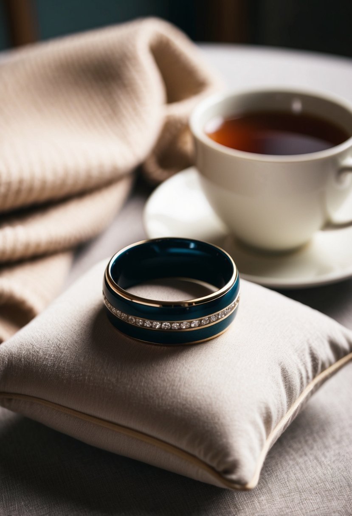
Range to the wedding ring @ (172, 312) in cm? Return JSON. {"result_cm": 13.3}
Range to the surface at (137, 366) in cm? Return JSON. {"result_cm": 13.4}
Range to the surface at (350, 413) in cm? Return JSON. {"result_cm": 14.8}
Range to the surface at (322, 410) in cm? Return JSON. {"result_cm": 14.9}
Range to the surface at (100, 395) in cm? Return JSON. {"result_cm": 13.3}
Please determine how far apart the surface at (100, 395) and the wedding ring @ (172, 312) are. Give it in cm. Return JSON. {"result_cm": 1.8}
